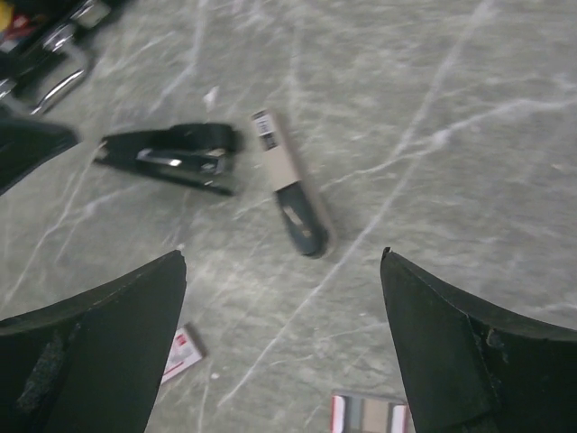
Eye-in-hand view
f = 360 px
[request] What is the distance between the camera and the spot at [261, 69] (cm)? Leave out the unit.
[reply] 36.0
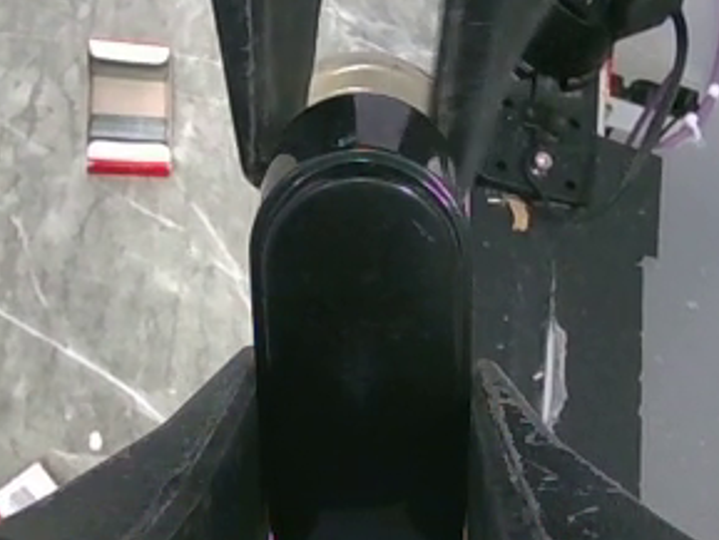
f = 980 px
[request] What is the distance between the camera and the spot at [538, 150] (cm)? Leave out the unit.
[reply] 51.9
